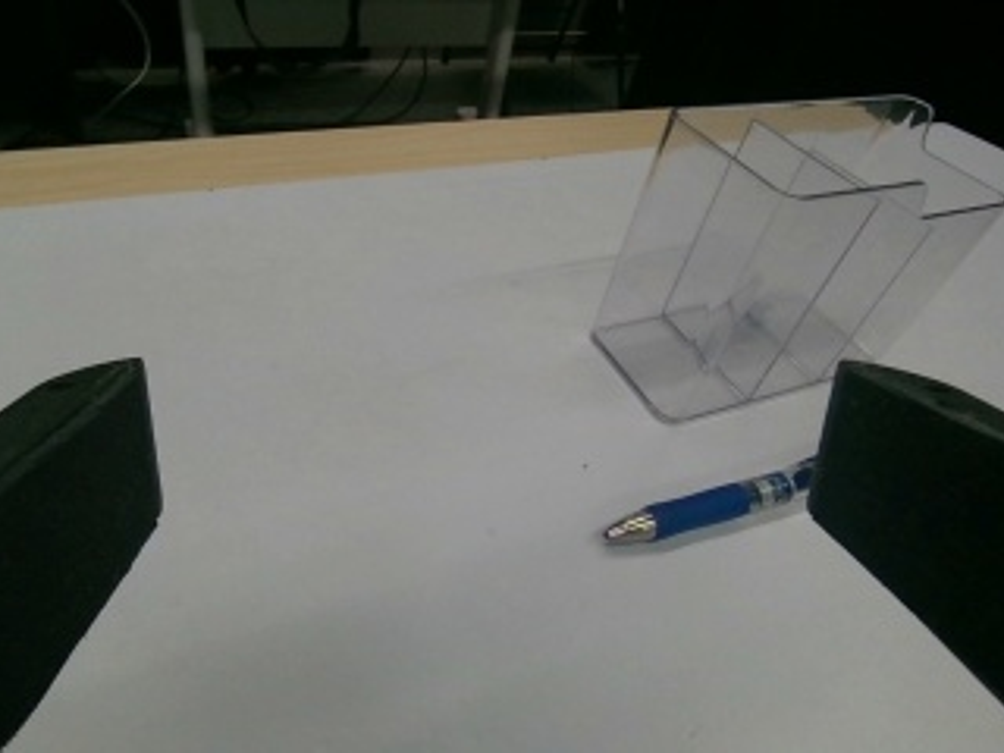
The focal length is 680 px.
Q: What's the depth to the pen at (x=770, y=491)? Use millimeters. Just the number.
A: 234
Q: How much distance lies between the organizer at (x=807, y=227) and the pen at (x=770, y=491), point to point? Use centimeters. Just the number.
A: 8.9
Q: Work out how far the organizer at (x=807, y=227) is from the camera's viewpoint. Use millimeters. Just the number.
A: 207
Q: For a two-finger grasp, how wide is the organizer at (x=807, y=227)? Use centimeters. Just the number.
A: 13.3
